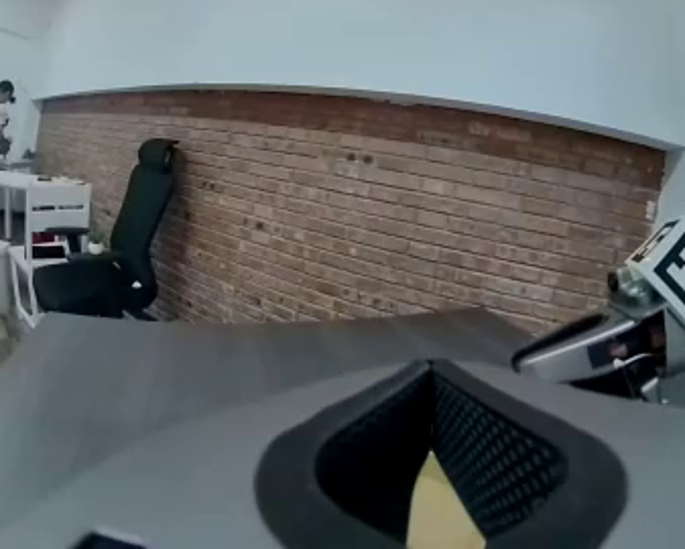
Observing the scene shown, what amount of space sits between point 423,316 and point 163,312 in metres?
1.660

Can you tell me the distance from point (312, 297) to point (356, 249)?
0.987ft

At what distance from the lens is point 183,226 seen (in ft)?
5.357

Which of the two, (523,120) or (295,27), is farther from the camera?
(295,27)

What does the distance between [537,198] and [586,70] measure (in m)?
0.448

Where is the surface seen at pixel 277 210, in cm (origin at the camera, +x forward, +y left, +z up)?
(132.4, 28.5, 26.8)

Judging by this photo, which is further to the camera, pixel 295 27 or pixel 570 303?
pixel 295 27

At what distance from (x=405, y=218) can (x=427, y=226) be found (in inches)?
3.47

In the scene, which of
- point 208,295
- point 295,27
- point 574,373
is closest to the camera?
point 574,373

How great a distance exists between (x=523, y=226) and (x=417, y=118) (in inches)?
21.33

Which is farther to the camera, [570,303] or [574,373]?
[570,303]

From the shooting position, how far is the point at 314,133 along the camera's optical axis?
1.173m

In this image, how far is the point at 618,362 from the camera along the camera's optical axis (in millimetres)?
173

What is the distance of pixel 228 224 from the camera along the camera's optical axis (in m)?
1.472

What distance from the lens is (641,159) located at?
0.648m

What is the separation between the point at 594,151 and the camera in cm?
72.0

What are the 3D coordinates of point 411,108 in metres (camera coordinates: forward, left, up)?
(0.973, -0.230, 0.594)

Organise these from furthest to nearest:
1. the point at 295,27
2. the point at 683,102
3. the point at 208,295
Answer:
the point at 208,295 > the point at 295,27 > the point at 683,102

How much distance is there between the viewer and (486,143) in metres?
0.883

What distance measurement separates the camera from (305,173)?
1.225 meters

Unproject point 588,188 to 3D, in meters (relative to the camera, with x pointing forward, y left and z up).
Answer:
(0.760, -0.795, 0.259)

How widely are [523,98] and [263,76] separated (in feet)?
3.245

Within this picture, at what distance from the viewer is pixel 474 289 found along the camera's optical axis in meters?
1.017
